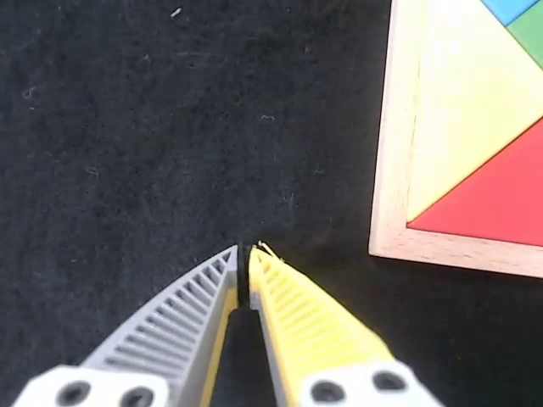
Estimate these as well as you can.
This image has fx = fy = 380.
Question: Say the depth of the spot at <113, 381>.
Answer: 7.4 cm from the camera.

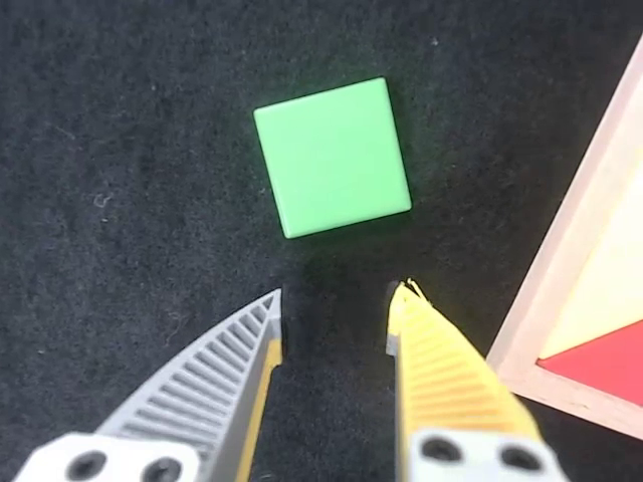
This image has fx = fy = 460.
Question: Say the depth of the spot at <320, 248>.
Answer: 13.4 cm from the camera.

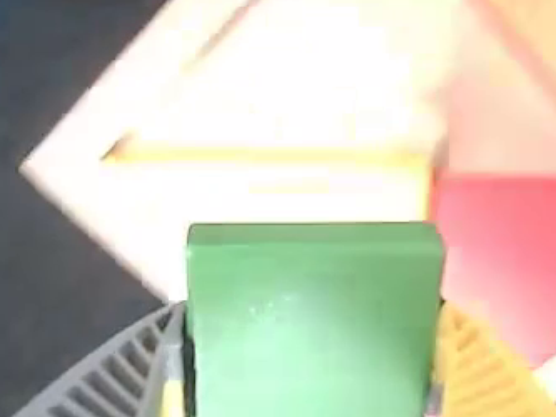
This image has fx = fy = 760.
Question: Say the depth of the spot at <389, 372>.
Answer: 11.4 cm from the camera.

